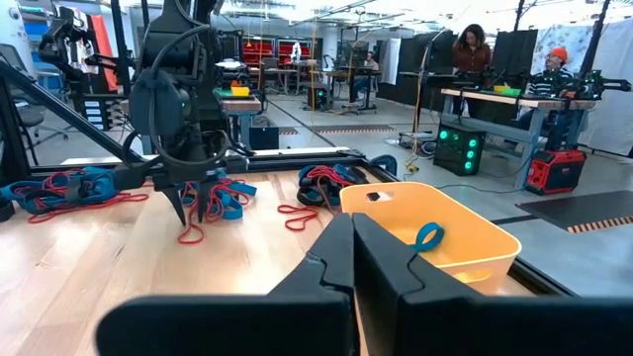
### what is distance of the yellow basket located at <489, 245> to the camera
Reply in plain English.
Somewhere near 36.7 cm.

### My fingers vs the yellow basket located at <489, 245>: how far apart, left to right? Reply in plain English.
Estimate: 18.8 cm right.

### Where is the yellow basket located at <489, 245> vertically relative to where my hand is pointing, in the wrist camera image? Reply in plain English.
Just 14.7 cm down.

